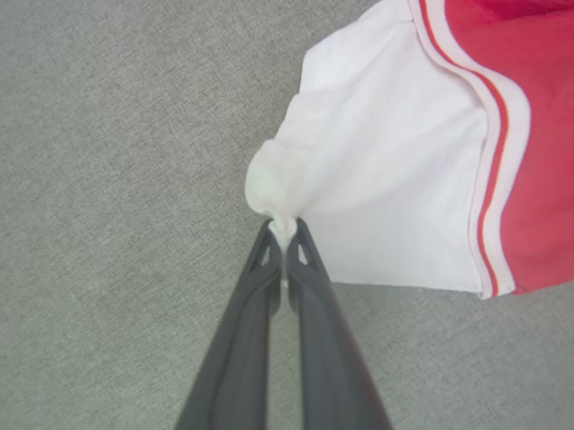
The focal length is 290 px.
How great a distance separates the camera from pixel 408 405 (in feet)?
0.503

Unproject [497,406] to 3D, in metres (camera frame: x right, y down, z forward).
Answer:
(0.115, 0.105, 0.153)

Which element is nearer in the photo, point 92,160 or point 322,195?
point 322,195

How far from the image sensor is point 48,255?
0.166 metres

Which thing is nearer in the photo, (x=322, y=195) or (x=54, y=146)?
(x=322, y=195)

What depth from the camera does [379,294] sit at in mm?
152

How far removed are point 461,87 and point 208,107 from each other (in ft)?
0.435

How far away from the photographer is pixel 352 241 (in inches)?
5.87

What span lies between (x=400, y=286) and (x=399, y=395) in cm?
5.8

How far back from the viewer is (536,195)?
14.0 centimetres

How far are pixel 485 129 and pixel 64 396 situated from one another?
268mm

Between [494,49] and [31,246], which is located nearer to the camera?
[494,49]

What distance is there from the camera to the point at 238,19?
16.0cm

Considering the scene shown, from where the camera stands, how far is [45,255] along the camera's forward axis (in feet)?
0.544

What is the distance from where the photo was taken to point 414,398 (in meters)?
0.153

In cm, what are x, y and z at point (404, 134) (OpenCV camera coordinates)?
(5.9, -4.0, 14.4)

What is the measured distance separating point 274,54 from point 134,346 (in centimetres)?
17.5

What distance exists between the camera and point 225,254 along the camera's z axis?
15.6cm

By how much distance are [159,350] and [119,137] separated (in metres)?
0.119

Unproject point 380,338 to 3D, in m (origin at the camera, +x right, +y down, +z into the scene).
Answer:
(0.049, 0.064, 0.152)

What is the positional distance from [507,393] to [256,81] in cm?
21.8
